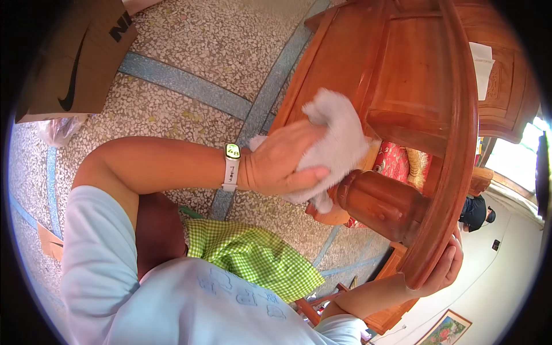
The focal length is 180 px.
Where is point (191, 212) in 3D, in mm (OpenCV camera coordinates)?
(-323, 136, 578)

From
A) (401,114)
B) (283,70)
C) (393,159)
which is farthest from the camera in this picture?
(283,70)

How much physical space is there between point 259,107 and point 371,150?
0.43 meters

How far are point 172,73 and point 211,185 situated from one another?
444 mm

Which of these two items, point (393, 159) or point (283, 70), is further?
point (283, 70)

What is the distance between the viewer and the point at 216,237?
418 mm

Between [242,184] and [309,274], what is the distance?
0.34 meters

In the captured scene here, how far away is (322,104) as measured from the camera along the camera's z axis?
0.19m

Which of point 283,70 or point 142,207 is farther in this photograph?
point 283,70

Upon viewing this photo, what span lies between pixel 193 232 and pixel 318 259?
0.99 metres

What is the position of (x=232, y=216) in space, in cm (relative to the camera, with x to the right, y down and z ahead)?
(-18.6, 16.2, 66.5)

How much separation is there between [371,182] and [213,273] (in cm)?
25.8

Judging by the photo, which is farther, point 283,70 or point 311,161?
point 283,70

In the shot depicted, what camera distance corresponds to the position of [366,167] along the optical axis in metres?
0.29

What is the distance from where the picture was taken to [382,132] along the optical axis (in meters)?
0.26

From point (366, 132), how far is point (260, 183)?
190 millimetres

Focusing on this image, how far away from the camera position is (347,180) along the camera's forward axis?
9.93 inches

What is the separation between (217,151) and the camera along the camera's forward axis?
22.3 centimetres

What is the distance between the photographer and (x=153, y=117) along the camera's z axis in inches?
16.35

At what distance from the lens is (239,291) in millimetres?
218

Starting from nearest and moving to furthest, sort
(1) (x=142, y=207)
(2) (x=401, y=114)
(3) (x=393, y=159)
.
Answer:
(1) (x=142, y=207) < (2) (x=401, y=114) < (3) (x=393, y=159)

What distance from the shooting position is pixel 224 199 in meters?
0.63

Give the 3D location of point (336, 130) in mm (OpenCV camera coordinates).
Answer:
(56, -44, 166)
